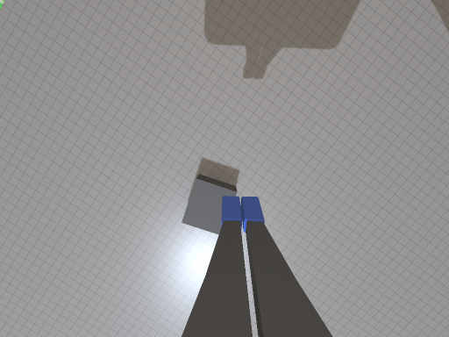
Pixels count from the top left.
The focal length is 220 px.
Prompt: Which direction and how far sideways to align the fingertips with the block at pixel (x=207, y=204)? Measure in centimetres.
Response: Left 2.6 cm.

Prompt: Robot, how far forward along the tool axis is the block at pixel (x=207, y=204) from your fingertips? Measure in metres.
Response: About 0.093 m.

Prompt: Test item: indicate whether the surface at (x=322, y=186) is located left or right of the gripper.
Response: Right.

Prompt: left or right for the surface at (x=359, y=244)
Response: Right.

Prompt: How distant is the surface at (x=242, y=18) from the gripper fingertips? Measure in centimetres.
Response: About 20.4 cm.

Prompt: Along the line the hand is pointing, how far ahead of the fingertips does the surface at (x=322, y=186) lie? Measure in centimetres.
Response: About 12.2 cm.

